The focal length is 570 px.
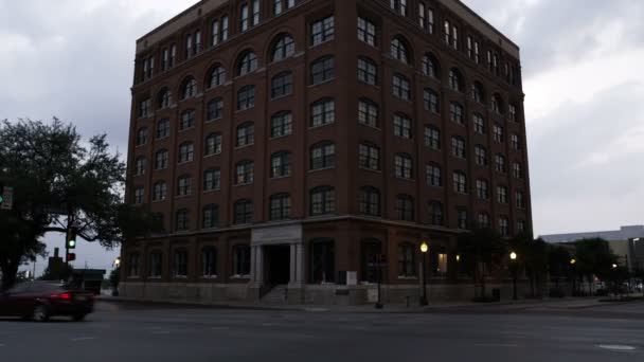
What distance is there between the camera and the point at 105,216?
131ft

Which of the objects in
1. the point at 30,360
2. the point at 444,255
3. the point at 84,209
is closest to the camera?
the point at 30,360

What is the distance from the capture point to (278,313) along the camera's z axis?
27.4 meters

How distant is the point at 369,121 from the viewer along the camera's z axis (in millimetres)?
41969

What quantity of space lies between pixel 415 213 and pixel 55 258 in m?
25.9

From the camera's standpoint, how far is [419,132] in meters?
46.9

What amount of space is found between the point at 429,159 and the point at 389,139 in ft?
20.1

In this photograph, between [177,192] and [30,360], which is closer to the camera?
[30,360]

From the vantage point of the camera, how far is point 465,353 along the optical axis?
1122cm

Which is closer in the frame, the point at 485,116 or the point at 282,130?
the point at 282,130

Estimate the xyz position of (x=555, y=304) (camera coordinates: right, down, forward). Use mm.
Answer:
(16221, 8570, 39844)

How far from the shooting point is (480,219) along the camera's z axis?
179 feet

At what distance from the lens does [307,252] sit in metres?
40.7

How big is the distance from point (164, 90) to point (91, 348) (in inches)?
2024

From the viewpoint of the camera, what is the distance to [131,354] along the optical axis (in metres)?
10.8

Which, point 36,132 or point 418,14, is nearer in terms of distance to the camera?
point 36,132

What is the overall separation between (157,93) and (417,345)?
5296 cm

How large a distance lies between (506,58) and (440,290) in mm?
30893

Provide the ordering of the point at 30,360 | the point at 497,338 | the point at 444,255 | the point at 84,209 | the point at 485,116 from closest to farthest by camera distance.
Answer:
the point at 30,360
the point at 497,338
the point at 84,209
the point at 444,255
the point at 485,116

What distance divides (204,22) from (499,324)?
4414cm

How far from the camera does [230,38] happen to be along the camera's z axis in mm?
51094

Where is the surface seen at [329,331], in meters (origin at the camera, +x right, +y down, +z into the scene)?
(0.22, 4.23, 16.06)

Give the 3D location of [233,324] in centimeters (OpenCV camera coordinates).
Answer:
(-292, 475, 1897)
